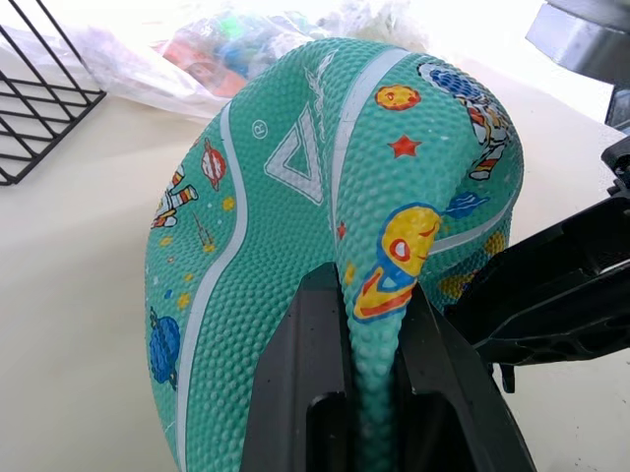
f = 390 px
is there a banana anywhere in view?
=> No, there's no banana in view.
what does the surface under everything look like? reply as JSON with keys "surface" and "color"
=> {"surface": "smooth flat surface", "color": "off-white"}
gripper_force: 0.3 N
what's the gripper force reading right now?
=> 0.3 N
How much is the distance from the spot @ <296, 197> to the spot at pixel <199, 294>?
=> Around 4.2 centimetres.
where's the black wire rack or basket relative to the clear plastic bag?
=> The black wire rack is to the left of the clear plastic bag, right next to it.
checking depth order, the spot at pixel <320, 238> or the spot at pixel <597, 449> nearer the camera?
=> The spot at pixel <320, 238> is the nearer one.
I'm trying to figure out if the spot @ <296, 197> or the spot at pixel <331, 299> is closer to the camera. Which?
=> It looks like the spot at pixel <331, 299> is nearer.
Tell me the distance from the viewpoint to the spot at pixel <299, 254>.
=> Depth: 11.6 centimetres.
